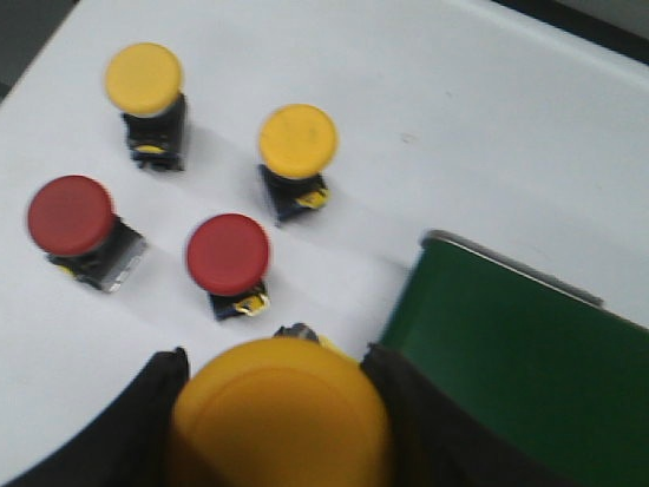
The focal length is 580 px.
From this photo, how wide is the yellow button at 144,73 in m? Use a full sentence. A grasp on the yellow button at 144,73 requires a jaw opening of about 0.04 m.
